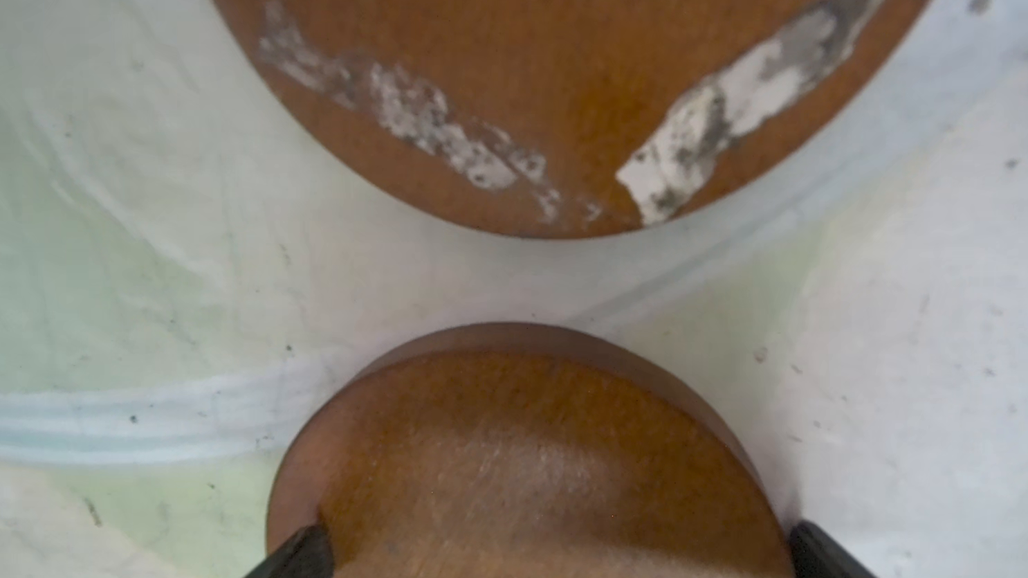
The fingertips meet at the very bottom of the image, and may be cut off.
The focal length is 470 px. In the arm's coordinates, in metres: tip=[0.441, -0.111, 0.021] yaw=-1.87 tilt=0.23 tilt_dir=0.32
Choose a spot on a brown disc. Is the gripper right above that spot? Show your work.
Brown disc: at (564, 565)
Going straight down, the gripper lands at: (554, 558)
Gap right in the picture ≈ 0.003 m
Gap up in the picture ≈ 0.002 m
Picture right, in the arm's axes = (cos(yaw), sin(yaw)) = (cos(-1.87), sin(-1.87)) = (-0.295, -0.956)
Picture up, in the arm's axes = (-sin(yaw), cos(yaw)) = (0.956, -0.295)
Move = gap right × picture right + gap up × picture up = 0.003 × (-0.295, -0.956) + 0.002 × (0.956, -0.295) = (0.001, -0.003) m
New position = tip + move = (0.441, -0.111) + (0.001, -0.003) = (0.442, -0.114) m
Distance to move = √(0.001² + (-0.003)²) = 0.003 m
Lined up (within 0.02 m)? 0.003 < 0.02, so yes
